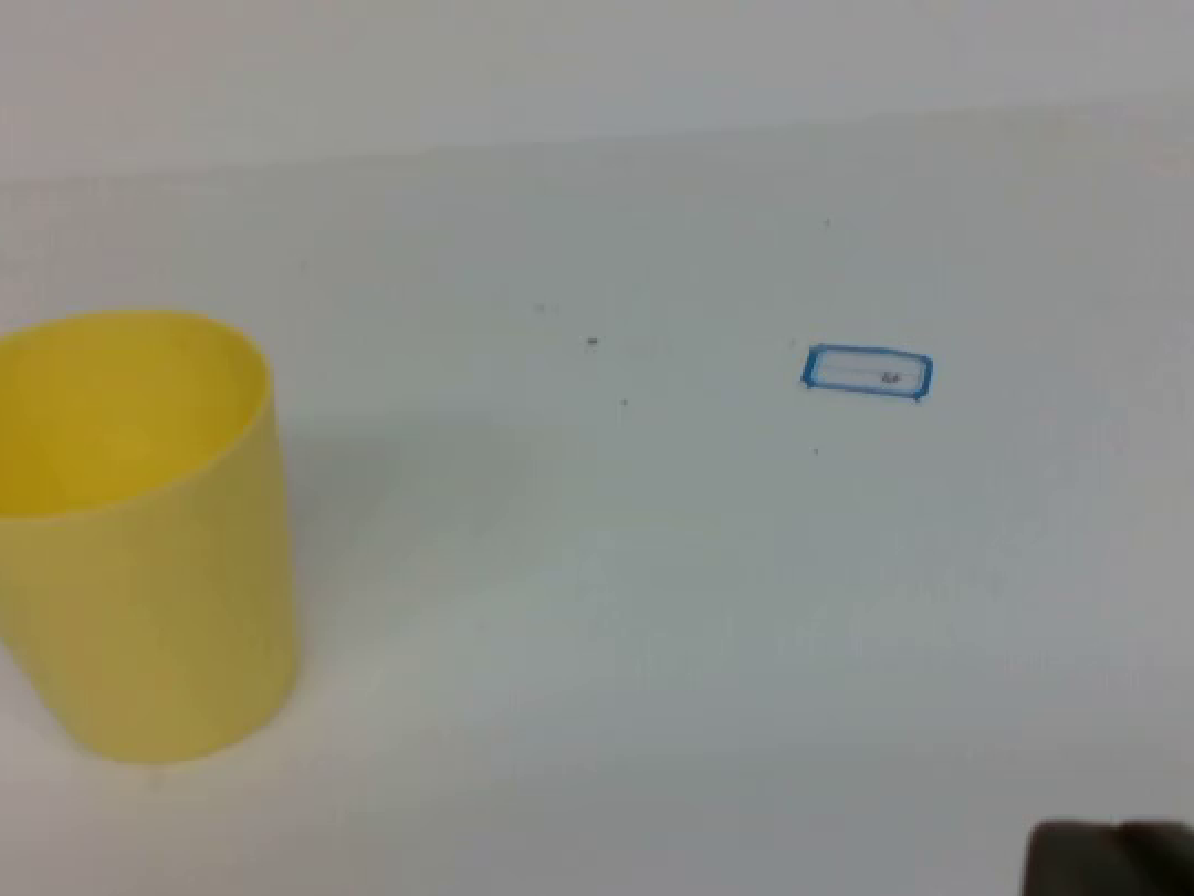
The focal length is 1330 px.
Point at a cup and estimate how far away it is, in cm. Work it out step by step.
Pixel: (89, 465)
Edge pixels: (67, 318), (124, 760)
Span in pixels = sqrt((124 - 67)^2 + (760 - 318)^2) = 446 px
Actual span: about 10.6 cm
Distance = focal length * actual span / span in pixels = 1330 * 10.6 / 446 = 31.6 cm
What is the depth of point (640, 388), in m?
0.429
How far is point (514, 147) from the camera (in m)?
0.558
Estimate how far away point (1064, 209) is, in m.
0.497
